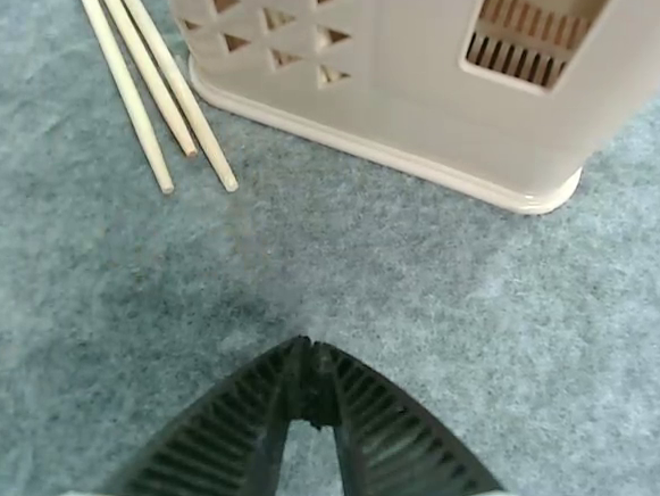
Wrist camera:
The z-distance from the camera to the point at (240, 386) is 11.0 cm.
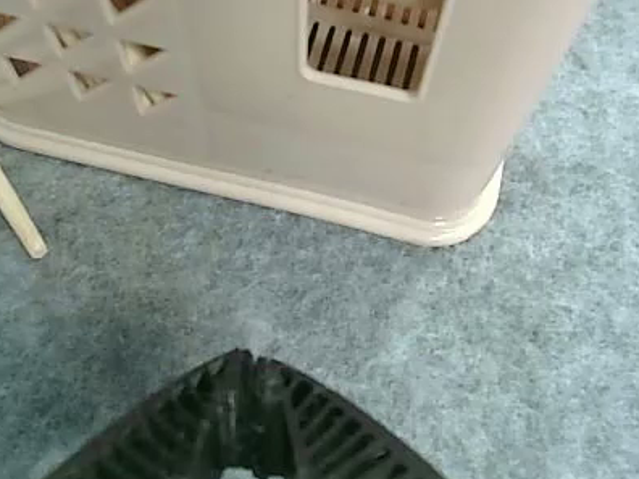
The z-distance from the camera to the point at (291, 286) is 18.1 cm.
